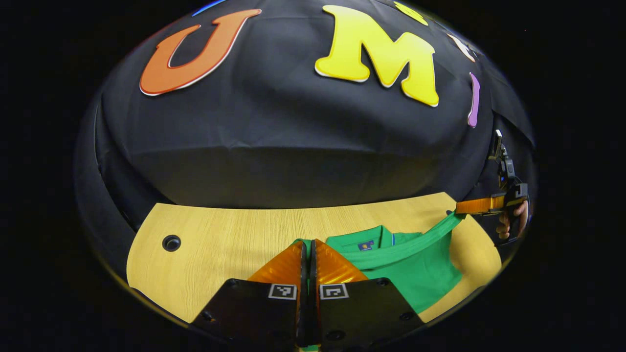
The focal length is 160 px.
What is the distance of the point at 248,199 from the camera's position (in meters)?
0.33

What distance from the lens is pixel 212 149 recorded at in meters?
0.25

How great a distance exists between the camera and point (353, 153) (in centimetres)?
31.2

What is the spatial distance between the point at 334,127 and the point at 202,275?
38.9cm

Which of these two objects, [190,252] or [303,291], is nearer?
[303,291]

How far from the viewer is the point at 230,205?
332 mm

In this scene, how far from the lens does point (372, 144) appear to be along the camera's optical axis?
1.012ft

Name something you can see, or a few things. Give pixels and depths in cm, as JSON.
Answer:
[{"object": "wooden table", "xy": [219, 240], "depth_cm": 24.7}, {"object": "collar", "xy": [364, 241], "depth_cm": 28.7}]

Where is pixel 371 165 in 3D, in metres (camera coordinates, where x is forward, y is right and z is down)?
(0.339, 0.138, -0.036)

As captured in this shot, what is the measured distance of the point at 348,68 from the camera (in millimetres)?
219

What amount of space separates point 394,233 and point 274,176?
1.013 feet

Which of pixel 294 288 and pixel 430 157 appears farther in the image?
pixel 430 157

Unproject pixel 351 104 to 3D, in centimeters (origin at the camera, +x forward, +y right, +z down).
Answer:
(25.8, 7.6, -15.9)

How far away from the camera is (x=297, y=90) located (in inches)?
9.04

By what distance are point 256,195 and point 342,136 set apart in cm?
23.1

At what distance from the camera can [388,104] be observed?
0.27 meters

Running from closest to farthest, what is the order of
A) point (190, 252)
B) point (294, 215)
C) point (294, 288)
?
point (294, 288) → point (190, 252) → point (294, 215)

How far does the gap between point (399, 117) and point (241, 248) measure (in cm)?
44.6
